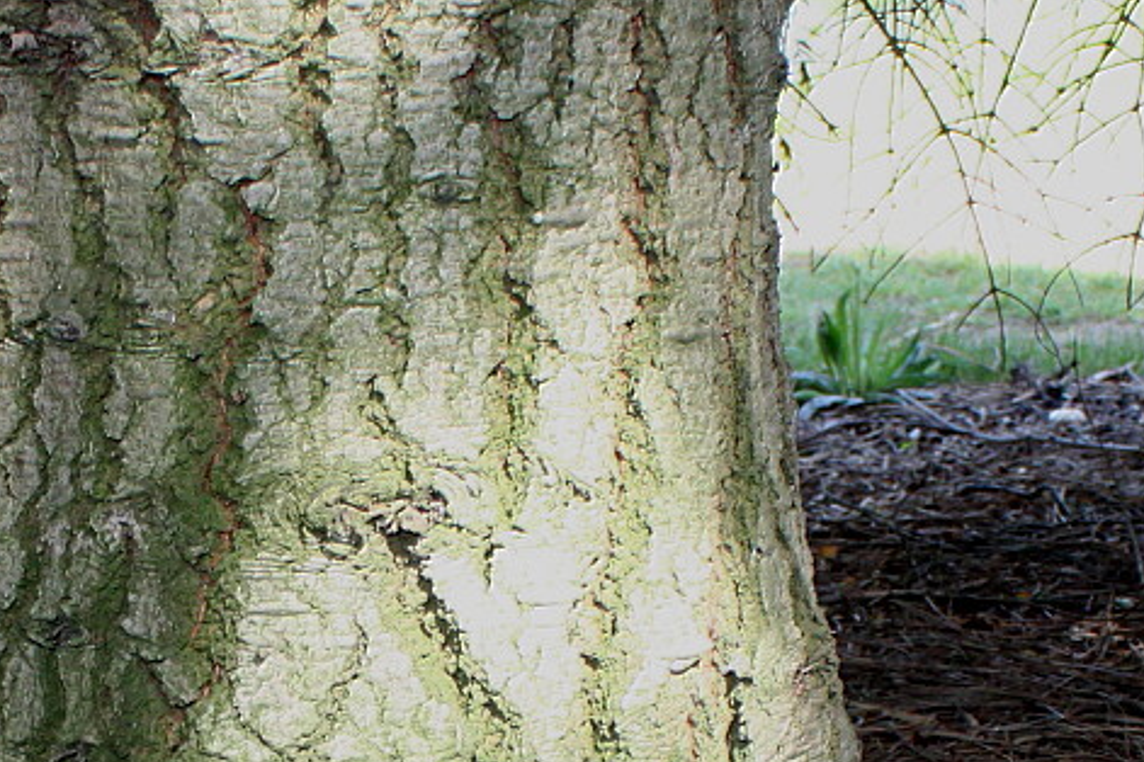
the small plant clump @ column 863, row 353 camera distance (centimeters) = 500.2
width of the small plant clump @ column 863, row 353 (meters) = 0.260
